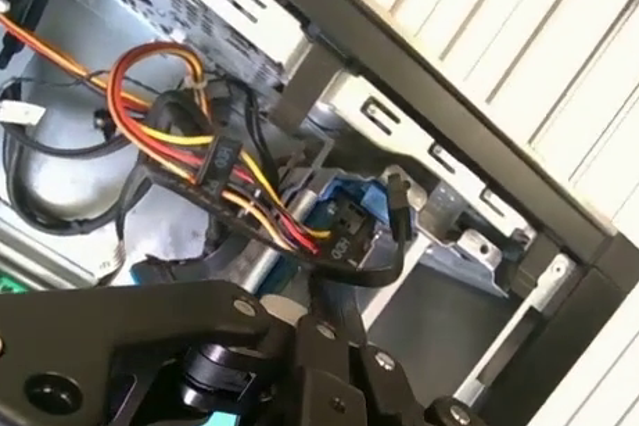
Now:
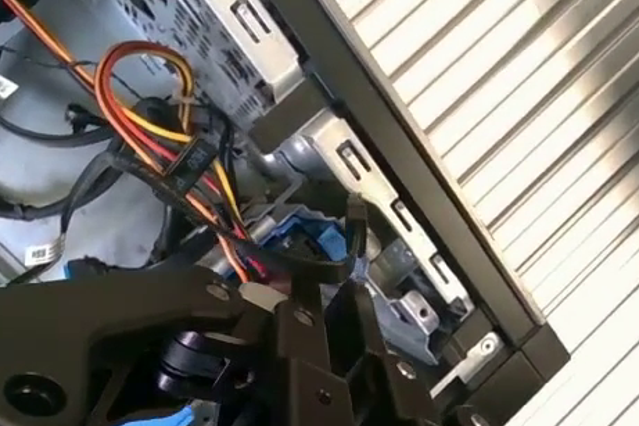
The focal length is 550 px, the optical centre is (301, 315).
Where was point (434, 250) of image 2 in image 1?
[483, 186]
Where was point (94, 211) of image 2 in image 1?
[144, 208]
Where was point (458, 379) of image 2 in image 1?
[532, 309]
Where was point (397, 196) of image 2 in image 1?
[433, 140]
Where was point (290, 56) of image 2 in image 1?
[292, 27]
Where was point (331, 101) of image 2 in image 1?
[344, 60]
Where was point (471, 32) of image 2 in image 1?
out of view
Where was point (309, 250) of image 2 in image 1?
[355, 213]
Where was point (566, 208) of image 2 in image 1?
[628, 81]
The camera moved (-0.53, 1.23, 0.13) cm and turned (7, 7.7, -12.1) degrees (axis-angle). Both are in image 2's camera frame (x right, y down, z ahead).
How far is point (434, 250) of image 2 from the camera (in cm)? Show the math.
In image 1: (483, 186)
Lens distortion: small
With the camera's turn undone = (483, 186) rotated by (-7, -7.7, 12.1) degrees = (417, 289)
Parallax in y = 289 - 250 = 39 px
Pixels from centre = 289 - 315 = -26 px
Depth = (focal length * move down - pixels from centre * move ahead) / parallax = (550 * 1.23 - (-26) * 0.13) / 39 = (676.5 - (-3.38)) / 39 = 679.88 / 39 = 17.4 cm
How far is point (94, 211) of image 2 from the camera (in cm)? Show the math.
In image 1: (144, 208)
Lens distortion: small
With the camera's turn undone = (144, 208) rotated by (-7, -7.7, 12.1) degrees = (85, 234)
Parallax in y = 234 - 211 = 23 px
Pixels from centre = 234 - 315 = -81 px
Depth = (focal length * move down - pixels from centre * move ahead) / parallax = (550 * 1.23 - (-81) * 0.13) / 23 = (676.5 - (-10.53)) / 23 = 687.03 / 23 = 29.9 cm
